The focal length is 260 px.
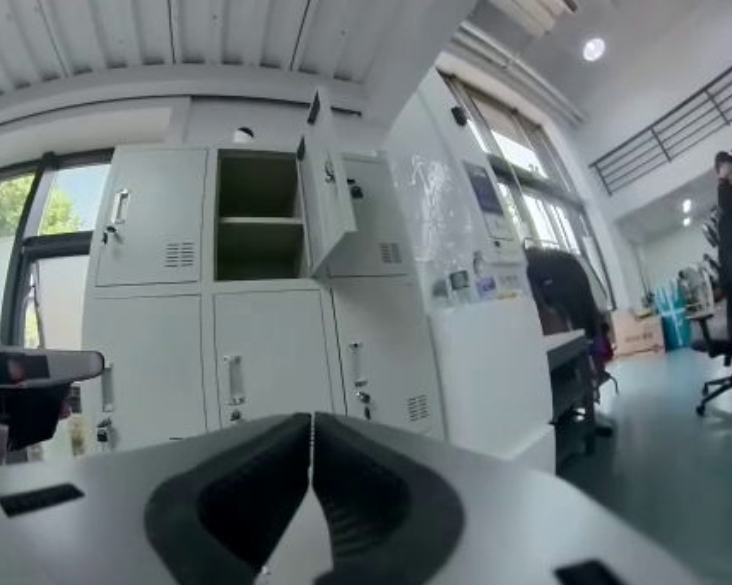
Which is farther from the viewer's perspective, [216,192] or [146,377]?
[216,192]

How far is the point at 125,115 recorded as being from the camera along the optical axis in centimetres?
88.5

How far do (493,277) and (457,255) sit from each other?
0.154 meters

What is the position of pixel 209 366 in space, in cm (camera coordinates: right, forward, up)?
(-33.5, 48.4, -16.7)

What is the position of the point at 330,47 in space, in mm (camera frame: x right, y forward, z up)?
(-139, 1216, 1507)

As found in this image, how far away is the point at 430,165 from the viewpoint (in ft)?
3.640

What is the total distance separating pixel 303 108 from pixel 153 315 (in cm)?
159.0

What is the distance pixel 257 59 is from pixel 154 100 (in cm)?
67.2

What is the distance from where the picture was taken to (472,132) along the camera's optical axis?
7.371ft

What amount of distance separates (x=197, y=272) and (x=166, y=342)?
17.9 centimetres

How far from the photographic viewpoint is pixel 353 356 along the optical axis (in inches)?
25.18

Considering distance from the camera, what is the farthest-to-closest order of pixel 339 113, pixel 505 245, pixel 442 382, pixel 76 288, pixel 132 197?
pixel 505 245
pixel 339 113
pixel 76 288
pixel 442 382
pixel 132 197

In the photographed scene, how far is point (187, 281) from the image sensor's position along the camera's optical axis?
0.505m

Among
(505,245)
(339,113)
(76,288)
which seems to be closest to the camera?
(76,288)

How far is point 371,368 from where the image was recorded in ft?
2.147

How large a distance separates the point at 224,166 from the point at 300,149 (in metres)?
0.250

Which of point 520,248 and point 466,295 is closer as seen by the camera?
point 466,295

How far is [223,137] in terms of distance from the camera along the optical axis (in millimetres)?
1128

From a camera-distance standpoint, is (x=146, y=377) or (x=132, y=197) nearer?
(x=146, y=377)

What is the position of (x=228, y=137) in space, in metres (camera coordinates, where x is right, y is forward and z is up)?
(-0.717, 1.141, 0.857)

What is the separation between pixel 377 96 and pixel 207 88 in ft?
3.450

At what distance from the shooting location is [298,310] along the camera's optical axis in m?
0.611

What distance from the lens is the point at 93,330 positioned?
0.373 meters
